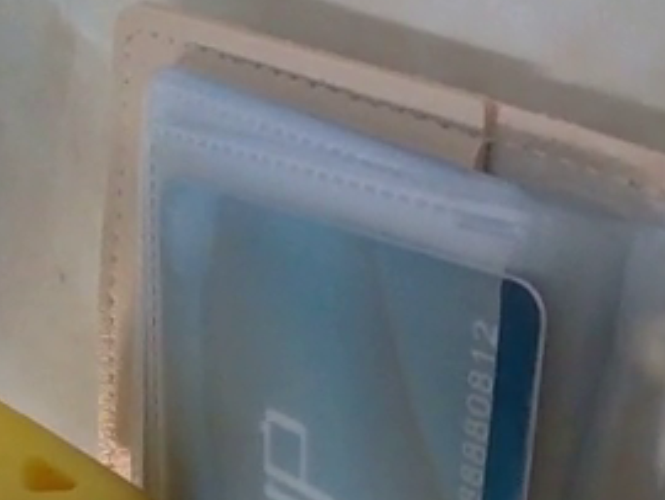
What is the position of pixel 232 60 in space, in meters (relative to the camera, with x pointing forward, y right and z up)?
(0.127, -0.012, 0.024)

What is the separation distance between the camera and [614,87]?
3.39 inches

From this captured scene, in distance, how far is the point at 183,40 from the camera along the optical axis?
5.31 inches

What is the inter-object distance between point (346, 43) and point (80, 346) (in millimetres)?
77

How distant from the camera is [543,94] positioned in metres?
0.092

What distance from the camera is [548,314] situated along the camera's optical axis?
0.089 m

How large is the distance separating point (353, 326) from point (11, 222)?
9.3cm

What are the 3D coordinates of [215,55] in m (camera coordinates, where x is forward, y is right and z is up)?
(0.130, -0.015, 0.025)

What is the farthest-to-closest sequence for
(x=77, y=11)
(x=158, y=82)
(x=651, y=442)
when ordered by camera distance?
(x=77, y=11) → (x=158, y=82) → (x=651, y=442)

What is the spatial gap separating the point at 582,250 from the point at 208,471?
0.060 m

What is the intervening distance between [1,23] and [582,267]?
12.2 centimetres

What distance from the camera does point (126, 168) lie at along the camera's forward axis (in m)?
0.148

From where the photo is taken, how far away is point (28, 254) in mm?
173

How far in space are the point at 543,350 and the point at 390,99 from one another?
3.4 cm

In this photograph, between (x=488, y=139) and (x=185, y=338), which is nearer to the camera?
(x=488, y=139)

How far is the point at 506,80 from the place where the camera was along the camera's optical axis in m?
0.095

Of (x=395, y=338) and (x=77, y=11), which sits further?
(x=77, y=11)

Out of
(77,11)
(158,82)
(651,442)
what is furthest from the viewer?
(77,11)

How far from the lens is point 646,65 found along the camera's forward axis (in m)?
0.084

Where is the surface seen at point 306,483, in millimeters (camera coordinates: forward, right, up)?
(112, -3, -27)

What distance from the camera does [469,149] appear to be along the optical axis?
0.099 m

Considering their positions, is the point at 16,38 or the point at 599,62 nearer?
the point at 599,62

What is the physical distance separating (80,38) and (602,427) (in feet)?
0.340
